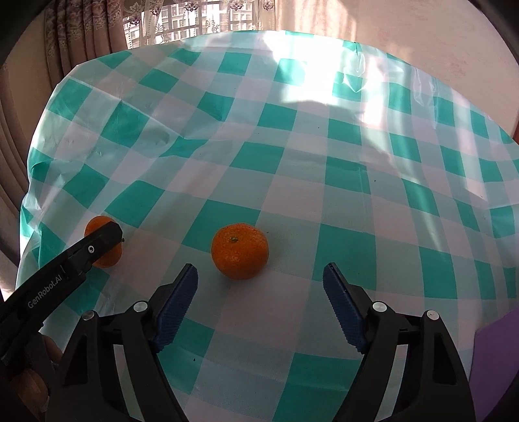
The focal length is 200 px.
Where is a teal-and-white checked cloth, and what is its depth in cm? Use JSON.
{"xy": [359, 163], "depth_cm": 24.0}
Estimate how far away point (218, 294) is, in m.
0.14
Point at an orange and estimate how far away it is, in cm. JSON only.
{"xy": [238, 246], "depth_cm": 12.8}
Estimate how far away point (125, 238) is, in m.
0.17
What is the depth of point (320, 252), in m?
0.16
